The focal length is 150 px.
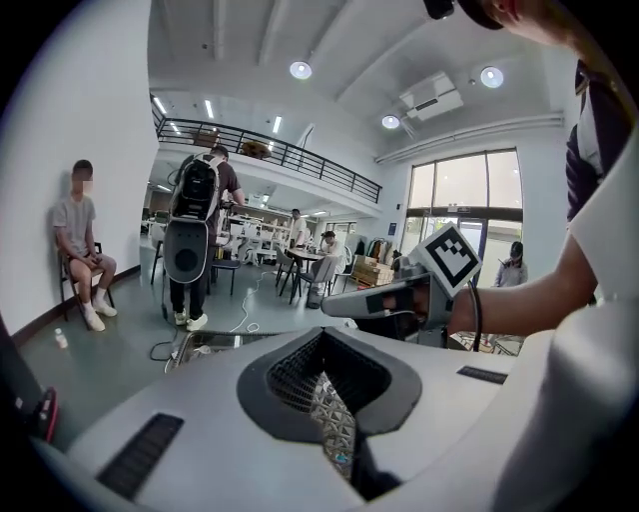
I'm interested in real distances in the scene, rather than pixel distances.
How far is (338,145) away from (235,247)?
180.64 inches

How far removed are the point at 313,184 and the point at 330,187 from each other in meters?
0.558

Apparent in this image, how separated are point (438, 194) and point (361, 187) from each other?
244.2cm

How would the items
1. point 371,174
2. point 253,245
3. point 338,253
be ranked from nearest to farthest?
point 338,253 → point 253,245 → point 371,174

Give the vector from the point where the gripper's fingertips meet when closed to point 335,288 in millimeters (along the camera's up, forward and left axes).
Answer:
(-646, 2983, -321)

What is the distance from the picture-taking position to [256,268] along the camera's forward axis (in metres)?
3.346

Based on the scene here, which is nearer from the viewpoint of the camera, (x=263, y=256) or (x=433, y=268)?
(x=433, y=268)

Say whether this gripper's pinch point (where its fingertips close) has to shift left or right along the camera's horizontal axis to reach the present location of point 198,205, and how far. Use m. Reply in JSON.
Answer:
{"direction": "left", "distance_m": 0.877}

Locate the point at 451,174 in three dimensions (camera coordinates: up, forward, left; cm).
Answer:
(224.8, 311.1, -366.6)

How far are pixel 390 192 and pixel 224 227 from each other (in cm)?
536.1

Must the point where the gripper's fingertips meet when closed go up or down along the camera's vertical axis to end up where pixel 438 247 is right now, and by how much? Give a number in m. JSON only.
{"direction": "up", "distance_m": 0.061}

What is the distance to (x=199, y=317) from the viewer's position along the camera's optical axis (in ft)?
3.520

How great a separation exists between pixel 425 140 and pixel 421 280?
5.249 meters

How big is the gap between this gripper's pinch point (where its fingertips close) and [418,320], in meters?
0.106

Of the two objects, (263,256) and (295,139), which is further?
(295,139)

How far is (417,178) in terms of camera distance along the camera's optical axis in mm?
4116

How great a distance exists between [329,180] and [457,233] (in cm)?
492.1

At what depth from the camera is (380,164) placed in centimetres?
508.2

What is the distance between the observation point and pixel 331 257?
1977 mm

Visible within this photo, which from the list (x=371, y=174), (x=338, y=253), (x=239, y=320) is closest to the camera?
(x=239, y=320)

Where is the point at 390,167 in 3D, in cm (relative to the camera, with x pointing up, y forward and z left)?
(323.0, 481.5, -260.4)

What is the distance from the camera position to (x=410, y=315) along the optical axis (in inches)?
5.61

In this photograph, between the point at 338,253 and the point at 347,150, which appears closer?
the point at 338,253

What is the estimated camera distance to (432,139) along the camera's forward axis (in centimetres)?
293.1

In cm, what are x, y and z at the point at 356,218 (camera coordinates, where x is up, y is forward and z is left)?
(152.4, 609.4, -153.0)

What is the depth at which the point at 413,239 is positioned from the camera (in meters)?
4.153

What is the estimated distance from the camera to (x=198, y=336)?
344 mm
